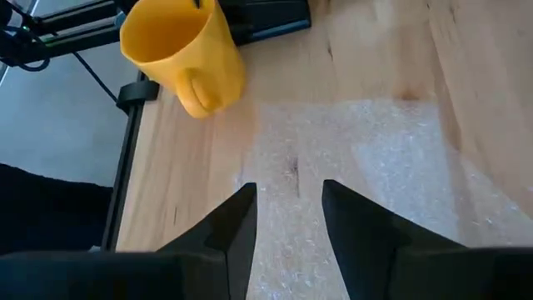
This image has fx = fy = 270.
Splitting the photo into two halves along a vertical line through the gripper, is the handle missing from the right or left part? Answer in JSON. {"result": "right"}
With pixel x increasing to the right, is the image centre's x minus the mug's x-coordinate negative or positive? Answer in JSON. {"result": "positive"}
